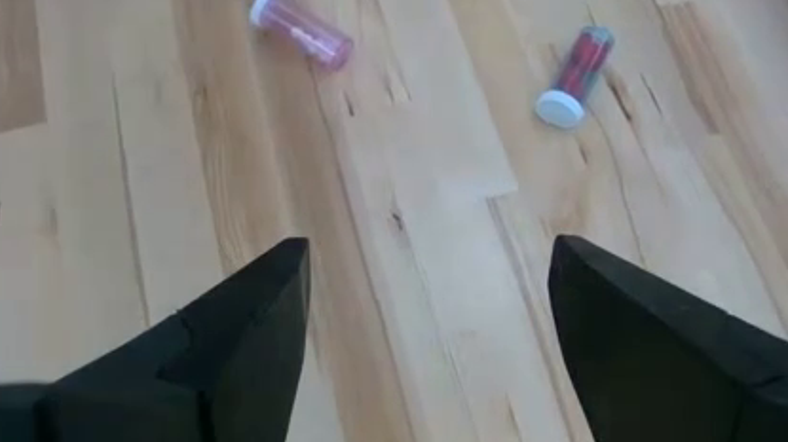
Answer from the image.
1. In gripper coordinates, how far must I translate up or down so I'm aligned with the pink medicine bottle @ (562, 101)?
Go 37 mm down.
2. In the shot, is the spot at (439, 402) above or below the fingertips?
In the shot, the spot at (439, 402) is below the fingertips.
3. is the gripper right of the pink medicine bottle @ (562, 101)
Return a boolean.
false
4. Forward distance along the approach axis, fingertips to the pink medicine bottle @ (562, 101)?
I'd say 244 mm.
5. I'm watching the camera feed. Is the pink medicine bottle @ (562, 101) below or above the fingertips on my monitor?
The pink medicine bottle @ (562, 101) appears above the fingertips in the 2D image.
